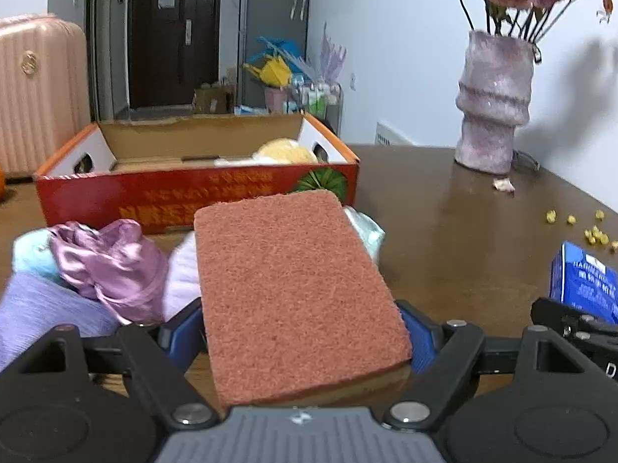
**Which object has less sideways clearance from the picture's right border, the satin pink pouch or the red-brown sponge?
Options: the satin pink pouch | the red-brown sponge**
the red-brown sponge

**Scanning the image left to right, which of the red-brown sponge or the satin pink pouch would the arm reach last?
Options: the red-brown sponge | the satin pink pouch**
the red-brown sponge

